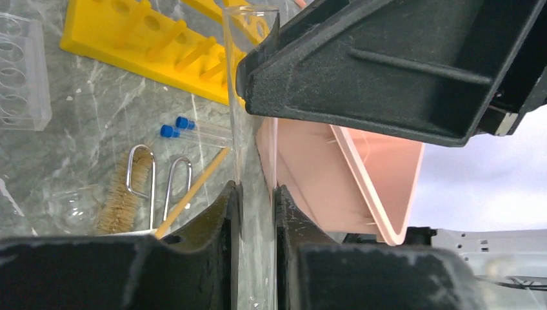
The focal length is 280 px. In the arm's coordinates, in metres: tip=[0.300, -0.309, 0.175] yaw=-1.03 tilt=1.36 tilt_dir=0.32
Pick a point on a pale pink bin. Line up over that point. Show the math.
Pale pink bin: at (352, 194)
Going straight down, the gripper lands at: (261, 189)
Error right in the picture ≈ 0.191 m
Error up in the picture ≈ 0.042 m
Picture right, in the arm's axes = (cos(yaw), sin(yaw)) = (cos(-1.03), sin(-1.03)) = (0.515, -0.857)
Picture up, in the arm's axes = (-sin(yaw), cos(yaw)) = (0.857, 0.515)
Move = error right × picture right + error up × picture up = 0.191 × (0.515, -0.857) + 0.042 × (0.857, 0.515) = (0.134, -0.142) m
Target = tip + move = (0.300, -0.309) + (0.134, -0.142) = (0.434, -0.451) m
Length of the move = √(0.134² + (-0.142)²) = 0.195 m
Already lined up (within 0.02 m)? 0.195 ≥ 0.02, so no
